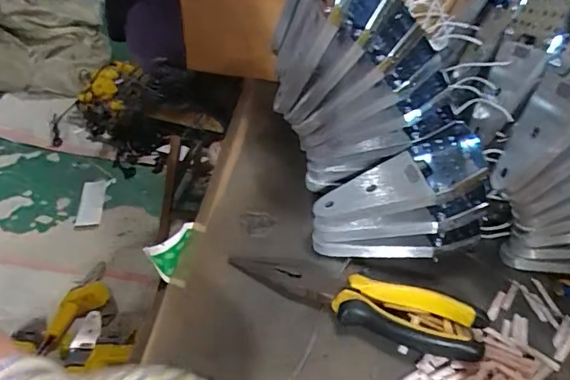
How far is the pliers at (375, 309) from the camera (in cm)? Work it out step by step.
Edge pixels: (229, 260), (481, 330)
Actual span across the view ≈ 19.2 cm
Span in pixels = √((481 - 229)² + (330 - 260)²) = 262 px
Focal length ≈ 460 px
Depth = focal length × actual span / span in pixels = 460 × 19.2 / 262 = 33.7 cm
